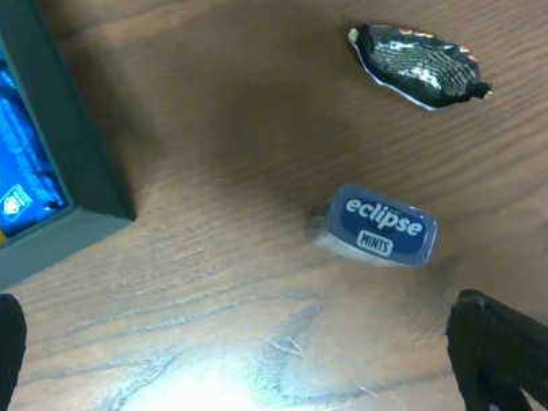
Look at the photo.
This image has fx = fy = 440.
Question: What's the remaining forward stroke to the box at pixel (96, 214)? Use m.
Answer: approximately 0.096 m

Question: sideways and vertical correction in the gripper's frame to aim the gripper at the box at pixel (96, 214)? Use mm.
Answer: left 61 mm, down 30 mm

